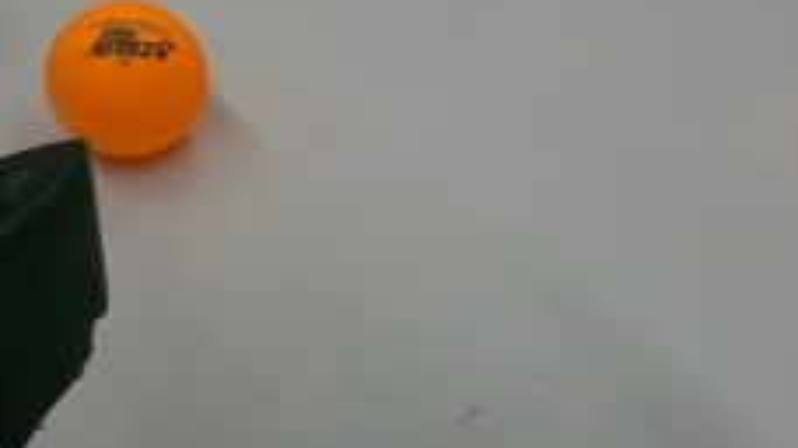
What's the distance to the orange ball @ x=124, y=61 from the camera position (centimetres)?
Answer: 17.8 cm
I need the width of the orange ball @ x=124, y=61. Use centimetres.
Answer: 3.7 cm
